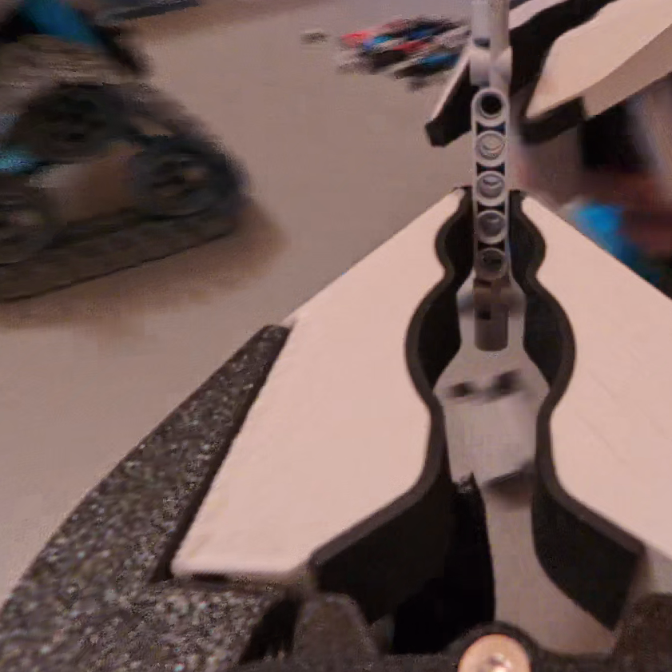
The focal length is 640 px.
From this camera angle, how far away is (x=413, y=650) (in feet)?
0.605

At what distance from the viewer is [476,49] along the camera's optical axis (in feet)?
0.391

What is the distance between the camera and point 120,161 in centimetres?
34.8

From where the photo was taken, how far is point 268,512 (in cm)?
7.5

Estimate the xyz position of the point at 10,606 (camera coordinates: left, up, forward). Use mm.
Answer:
(28, -24, 73)

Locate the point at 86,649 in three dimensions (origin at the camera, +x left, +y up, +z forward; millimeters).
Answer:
(20, -27, 68)

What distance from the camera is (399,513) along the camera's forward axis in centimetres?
7.1

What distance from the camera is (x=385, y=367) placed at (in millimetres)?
89

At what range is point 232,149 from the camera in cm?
35.5

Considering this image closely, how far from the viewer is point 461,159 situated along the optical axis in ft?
1.145

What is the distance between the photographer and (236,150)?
1.164 ft

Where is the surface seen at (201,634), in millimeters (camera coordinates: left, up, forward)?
(11, -26, 67)
